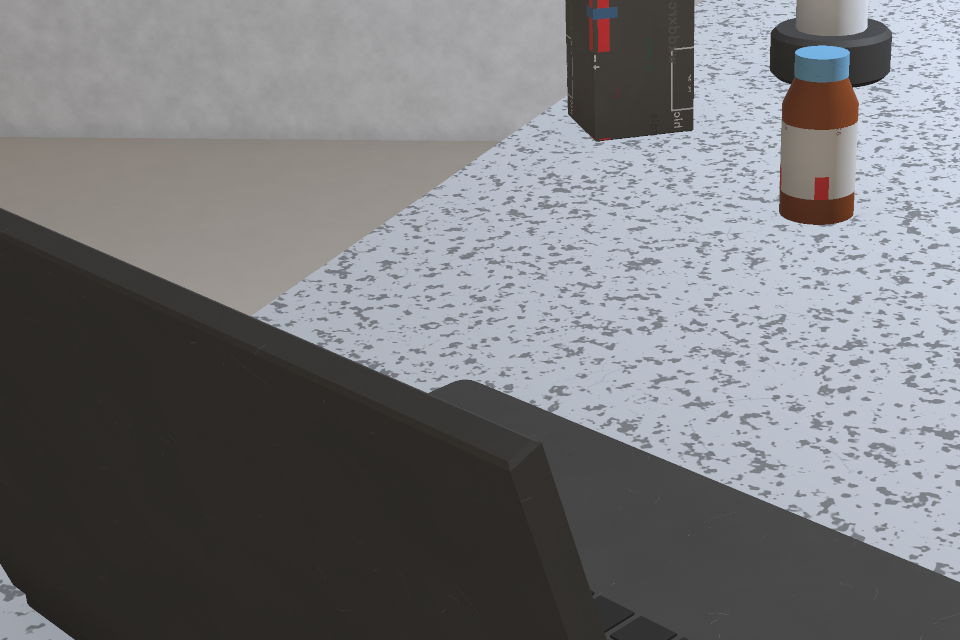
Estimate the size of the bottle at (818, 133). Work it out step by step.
Actual span: about 10.0 cm
Edge pixels: (815, 224), (822, 46)
Span in pixels = sqrt((822 - 815)^2 + (224 - 46)^2) = 178 px
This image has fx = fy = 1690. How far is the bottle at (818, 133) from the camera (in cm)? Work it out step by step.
Depth = focal length * actual span / span in pixels = 1690 * 10.0 / 178 = 94.9 cm
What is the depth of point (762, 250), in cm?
92.7
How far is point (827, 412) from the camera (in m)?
0.745
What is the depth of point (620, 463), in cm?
68.5
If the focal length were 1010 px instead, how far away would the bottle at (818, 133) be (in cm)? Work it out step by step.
Depth = focal length * actual span / span in pixels = 1010 * 10.0 / 178 = 56.7 cm
